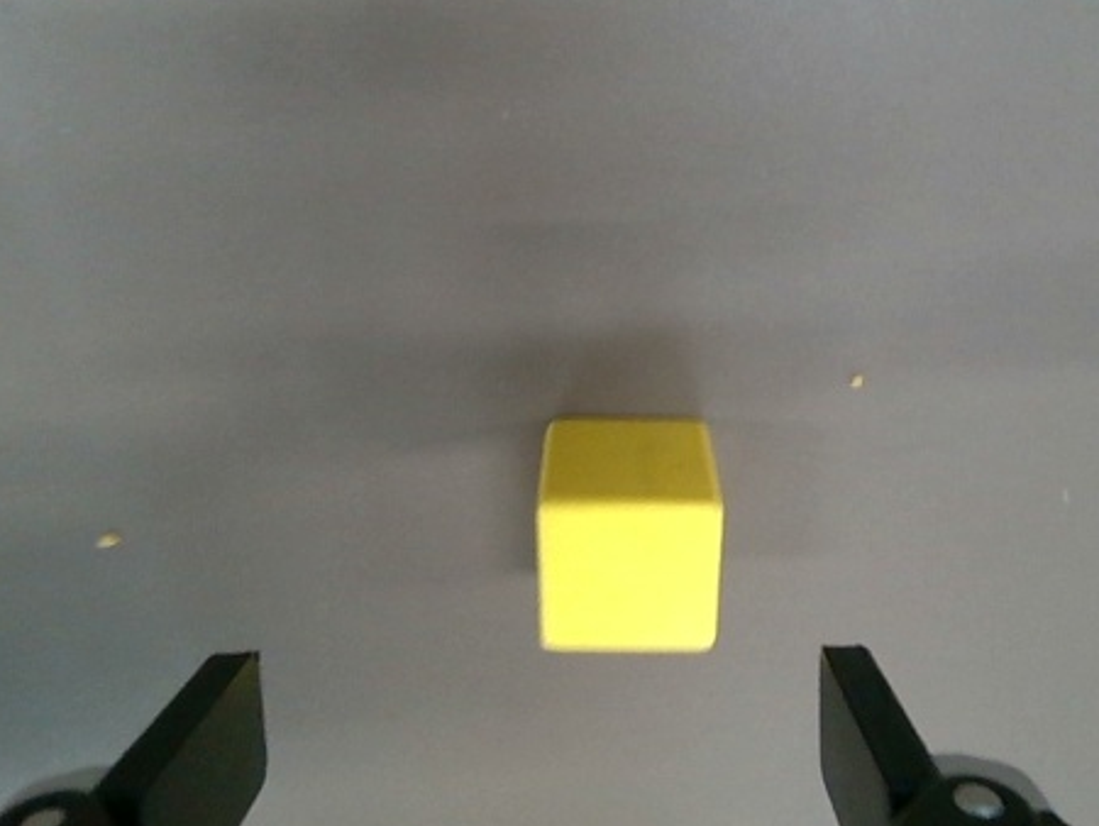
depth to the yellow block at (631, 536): 25.6 cm
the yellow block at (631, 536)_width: 5.1 cm
